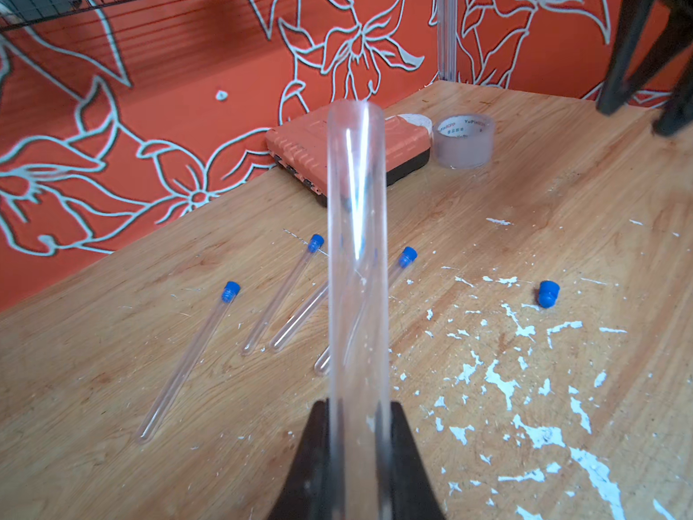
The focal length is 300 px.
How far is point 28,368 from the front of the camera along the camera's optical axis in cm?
36.9

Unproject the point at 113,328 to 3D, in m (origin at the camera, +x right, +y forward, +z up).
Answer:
(-0.278, 0.382, -0.077)

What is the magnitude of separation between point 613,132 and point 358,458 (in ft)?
1.932

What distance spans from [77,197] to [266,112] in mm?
326

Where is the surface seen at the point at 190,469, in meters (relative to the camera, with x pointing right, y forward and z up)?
(-0.122, 0.250, -0.154)

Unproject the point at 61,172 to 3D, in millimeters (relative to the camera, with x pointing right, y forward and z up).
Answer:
(-406, 451, 118)

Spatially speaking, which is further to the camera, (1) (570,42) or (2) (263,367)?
(1) (570,42)

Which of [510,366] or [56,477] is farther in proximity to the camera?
[56,477]

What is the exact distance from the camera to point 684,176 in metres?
0.335

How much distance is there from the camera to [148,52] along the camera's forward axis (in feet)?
1.466

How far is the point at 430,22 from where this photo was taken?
2.352 ft

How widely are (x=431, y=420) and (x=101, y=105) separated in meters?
0.567

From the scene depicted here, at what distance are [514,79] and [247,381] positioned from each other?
0.822 m

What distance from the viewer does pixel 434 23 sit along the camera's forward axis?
2.379 feet

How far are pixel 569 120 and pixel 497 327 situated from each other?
42.8cm

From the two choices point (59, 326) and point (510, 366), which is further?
point (59, 326)

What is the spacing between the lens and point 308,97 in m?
0.619

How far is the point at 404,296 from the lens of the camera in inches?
12.33

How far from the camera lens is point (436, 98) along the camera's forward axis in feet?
2.202

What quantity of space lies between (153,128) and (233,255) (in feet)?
0.820

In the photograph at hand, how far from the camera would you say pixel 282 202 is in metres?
0.499

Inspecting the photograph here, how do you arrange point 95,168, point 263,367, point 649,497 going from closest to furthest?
point 649,497 → point 263,367 → point 95,168

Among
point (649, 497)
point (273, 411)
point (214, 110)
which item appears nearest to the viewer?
point (649, 497)
